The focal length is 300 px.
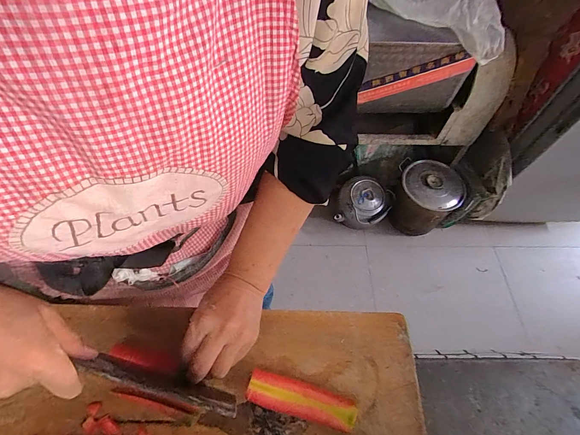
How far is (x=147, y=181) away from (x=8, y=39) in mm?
83

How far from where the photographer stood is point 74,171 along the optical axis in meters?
0.162

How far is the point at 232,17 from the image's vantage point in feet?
0.531

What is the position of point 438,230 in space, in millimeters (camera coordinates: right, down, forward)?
(760, 69, 1545)

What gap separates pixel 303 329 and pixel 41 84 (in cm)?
37.3

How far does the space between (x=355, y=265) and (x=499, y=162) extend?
714 millimetres

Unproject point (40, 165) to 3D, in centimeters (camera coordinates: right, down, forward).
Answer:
(-12.4, -2.6, 15.0)

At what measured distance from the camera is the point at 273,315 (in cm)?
41.8

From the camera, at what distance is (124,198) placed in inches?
7.20

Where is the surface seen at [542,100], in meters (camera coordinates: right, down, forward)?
(0.845, -0.393, 1.014)

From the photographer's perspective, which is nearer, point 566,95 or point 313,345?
point 313,345

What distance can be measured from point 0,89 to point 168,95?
0.211 feet

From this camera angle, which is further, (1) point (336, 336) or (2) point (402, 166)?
(2) point (402, 166)

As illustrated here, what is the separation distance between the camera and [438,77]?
39.65 inches

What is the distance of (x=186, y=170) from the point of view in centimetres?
19.3

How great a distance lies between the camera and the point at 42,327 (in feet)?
0.849

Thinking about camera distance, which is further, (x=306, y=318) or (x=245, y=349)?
(x=306, y=318)

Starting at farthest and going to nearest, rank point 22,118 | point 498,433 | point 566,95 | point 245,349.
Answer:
point 566,95
point 498,433
point 245,349
point 22,118

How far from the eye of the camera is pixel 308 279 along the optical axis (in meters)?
1.354

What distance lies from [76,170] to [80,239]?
0.197 feet

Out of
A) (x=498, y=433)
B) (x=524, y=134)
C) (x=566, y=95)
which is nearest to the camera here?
(x=498, y=433)

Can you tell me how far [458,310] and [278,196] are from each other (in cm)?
139.4

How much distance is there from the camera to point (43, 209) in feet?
0.544
